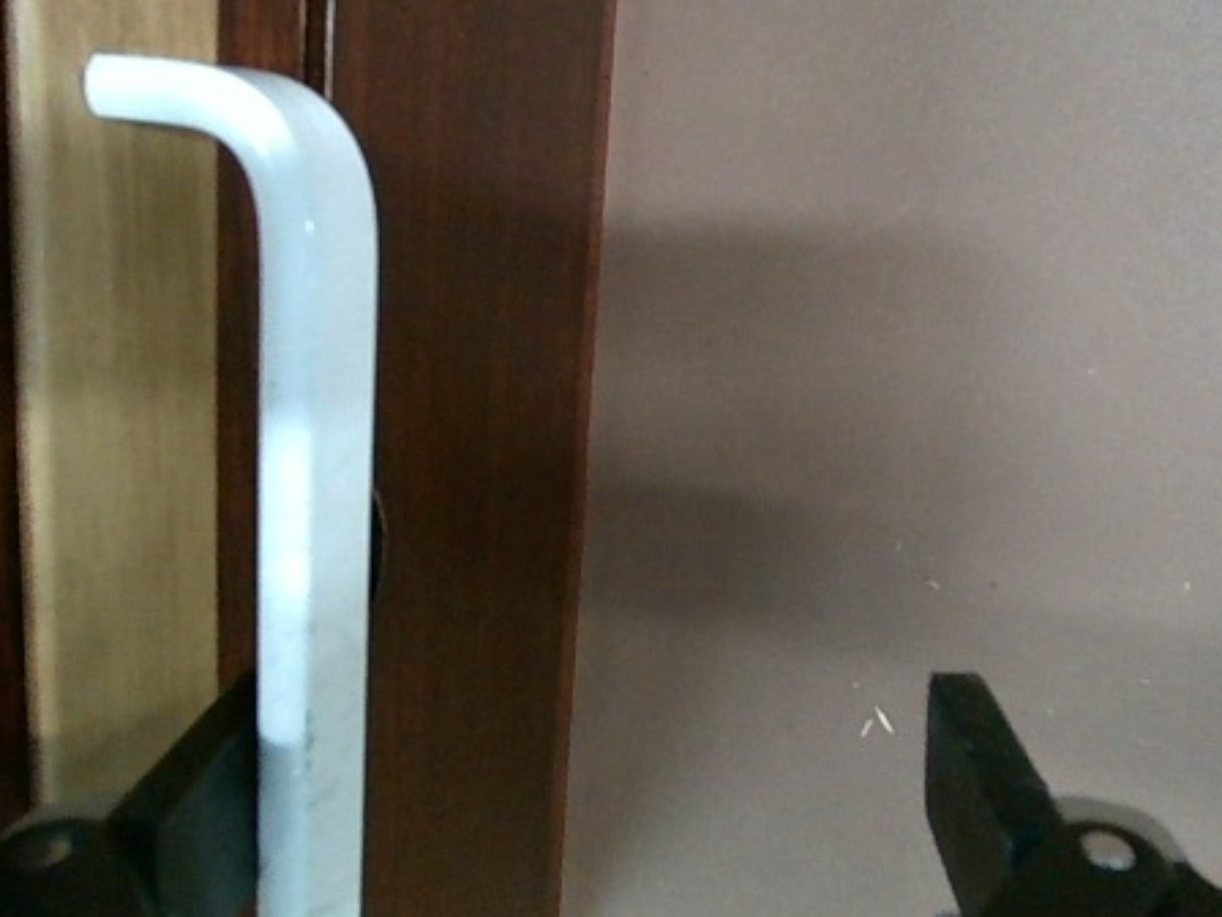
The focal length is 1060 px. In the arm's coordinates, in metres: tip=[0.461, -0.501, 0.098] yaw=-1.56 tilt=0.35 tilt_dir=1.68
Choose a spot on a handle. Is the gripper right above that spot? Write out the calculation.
Handle: pixel (315, 481)
Where the gripper would land: (791, 523)
Offset right in the picture ≈ -0.014 m
Offset up in the picture ≈ 0.051 m
Picture right, in the arm's axes = (cos(yaw), sin(yaw)) = (cos(-1.56), sin(-1.56)) = (0.011, -1.000)
Picture up, in the arm's axes = (-sin(yaw), cos(yaw)) = (1.000, 0.011)
Move = offset right * picture right + offset up * picture up = -0.014 * (0.011, -1.000) + 0.051 * (1.000, 0.011) = (0.051, 0.015) m
Goal = tip + move = (0.461, -0.501) + (0.051, 0.015) = (0.512, -0.486) m
Length of the move = sqrt(0.051^2 + 0.015^2) = 0.053 m
Lined up (within 0.02 m)? 0.053 >= 0.02, so no
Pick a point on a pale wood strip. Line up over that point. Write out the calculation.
Pale wood strip: pixel (118, 347)
Where the gripper would land: (791, 523)
Offset right in the picture ≈ -0.045 m
Offset up in the picture ≈ 0.065 m
Picture right, in the arm's axes = (cos(yaw), sin(yaw)) = (cos(-1.56), sin(-1.56)) = (0.011, -1.000)
Picture up, in the arm's axes = (-sin(yaw), cos(yaw)) = (1.000, 0.011)
Move = offset right * picture right + offset up * picture up = -0.045 * (0.011, -1.000) + 0.065 * (1.000, 0.011) = (0.065, 0.046) m
Goal = tip + move = (0.461, -0.501) + (0.065, 0.046) = (0.526, -0.455) m
Length of the move = sqrt(0.065^2 + 0.046^2) = 0.080 m
Already lined up (within 0.02 m)? 0.080 >= 0.02, so no
